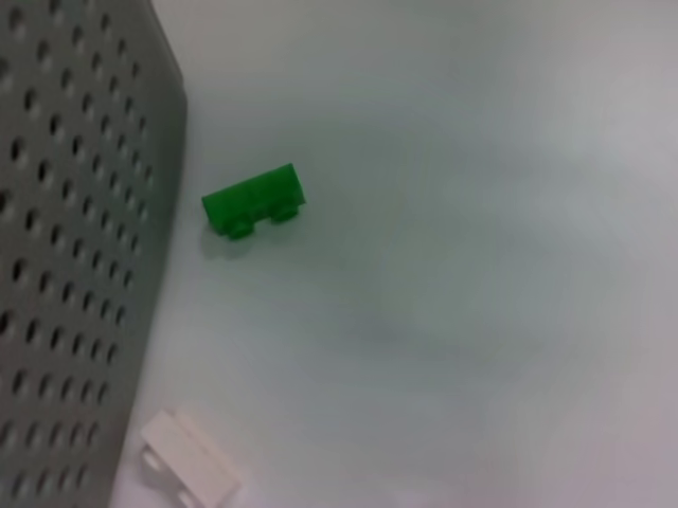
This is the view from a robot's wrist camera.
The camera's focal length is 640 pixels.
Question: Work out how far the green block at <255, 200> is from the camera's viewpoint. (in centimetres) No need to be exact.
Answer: approximately 20 centimeters

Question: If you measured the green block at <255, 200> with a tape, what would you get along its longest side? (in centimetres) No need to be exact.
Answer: approximately 3 centimeters

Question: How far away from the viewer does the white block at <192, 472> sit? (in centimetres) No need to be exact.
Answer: approximately 19 centimeters

